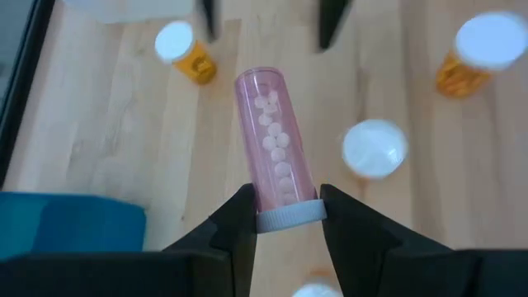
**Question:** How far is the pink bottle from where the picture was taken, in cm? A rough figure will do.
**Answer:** Its depth is about 10 centimeters.

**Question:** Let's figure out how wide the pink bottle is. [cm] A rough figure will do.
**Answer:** Roughly 2 centimeters.

